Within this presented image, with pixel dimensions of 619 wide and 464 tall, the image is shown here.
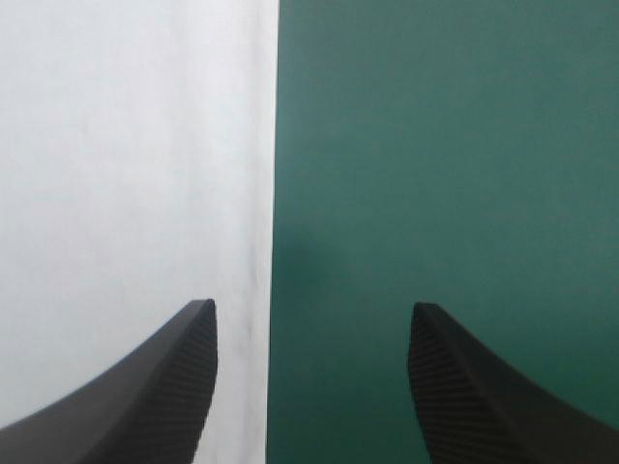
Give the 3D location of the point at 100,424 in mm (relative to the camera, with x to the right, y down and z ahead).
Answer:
(-29, 30, 68)

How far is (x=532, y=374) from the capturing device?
27.0 centimetres

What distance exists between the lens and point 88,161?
235mm

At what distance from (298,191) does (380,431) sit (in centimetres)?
13.8

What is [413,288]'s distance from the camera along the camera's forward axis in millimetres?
265

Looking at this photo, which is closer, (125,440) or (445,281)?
(125,440)

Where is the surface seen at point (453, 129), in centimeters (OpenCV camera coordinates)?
(8.1, -4.5, 26.9)

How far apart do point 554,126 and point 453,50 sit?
0.237 feet

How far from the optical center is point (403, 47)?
26.6 centimetres

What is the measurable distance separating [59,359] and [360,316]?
15.1 cm

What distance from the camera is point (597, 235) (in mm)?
274

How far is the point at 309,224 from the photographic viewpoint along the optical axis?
0.841 ft

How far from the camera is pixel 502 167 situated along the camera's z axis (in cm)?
27.1

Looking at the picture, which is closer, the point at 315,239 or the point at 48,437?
the point at 48,437

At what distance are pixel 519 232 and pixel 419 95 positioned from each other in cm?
9.6

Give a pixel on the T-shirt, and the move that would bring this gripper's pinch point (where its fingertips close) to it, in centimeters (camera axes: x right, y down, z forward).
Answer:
(127, 145), offset (-9.2, -6.4, 11.7)

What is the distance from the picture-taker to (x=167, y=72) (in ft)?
0.797
